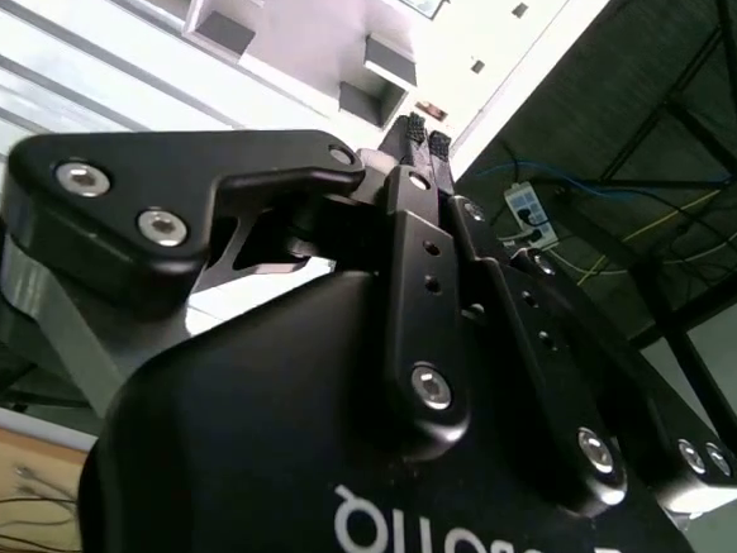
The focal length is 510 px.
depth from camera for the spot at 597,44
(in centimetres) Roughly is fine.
About 106 cm.

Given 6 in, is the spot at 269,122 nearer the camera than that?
No

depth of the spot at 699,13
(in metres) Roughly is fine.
Maybe 1.01 m.

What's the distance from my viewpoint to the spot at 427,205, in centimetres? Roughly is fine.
Looks like 12 cm.

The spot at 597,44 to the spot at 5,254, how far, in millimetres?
Just about 1225 mm.

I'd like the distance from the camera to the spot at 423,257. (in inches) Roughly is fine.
Roughly 4 in from the viewpoint.

